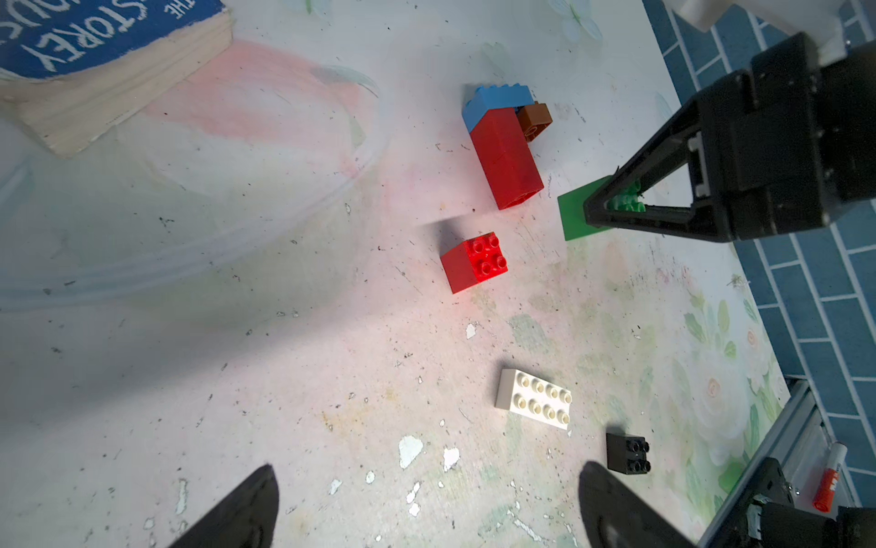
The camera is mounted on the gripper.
From the camera's perspective, if the gripper moves sideways to knock the green brick @ [574, 217] aside, is the gripper side farthest from the green brick @ [574, 217] its left or right?
(a) left
(b) right
Answer: a
In a top-bottom mirrored copy of this photo, which side shows the green brick @ [574, 217], left or right?
(a) right
(b) left
Answer: a
